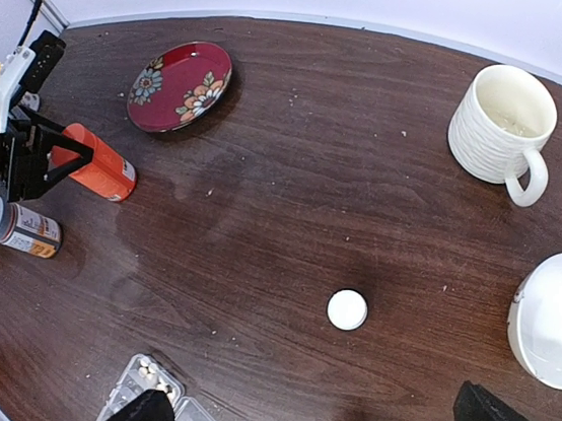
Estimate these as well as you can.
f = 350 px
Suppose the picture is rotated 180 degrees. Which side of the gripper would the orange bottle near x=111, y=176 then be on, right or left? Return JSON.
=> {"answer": "right"}
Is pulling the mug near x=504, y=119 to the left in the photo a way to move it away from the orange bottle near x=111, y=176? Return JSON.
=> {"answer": "no"}
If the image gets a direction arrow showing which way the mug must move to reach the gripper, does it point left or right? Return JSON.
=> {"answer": "left"}
